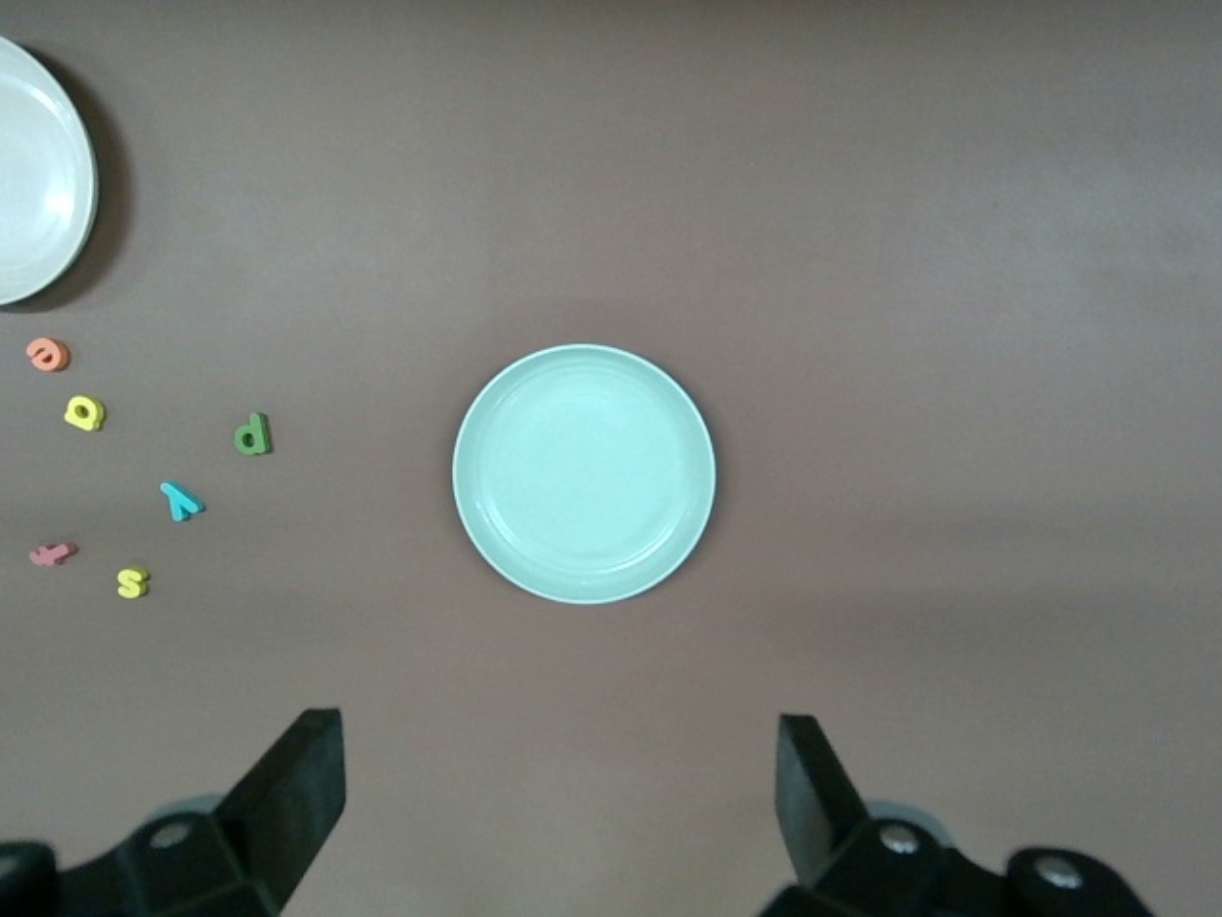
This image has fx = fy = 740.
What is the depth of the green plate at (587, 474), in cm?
55.8
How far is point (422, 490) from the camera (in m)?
0.588
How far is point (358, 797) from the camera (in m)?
0.632
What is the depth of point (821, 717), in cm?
60.0
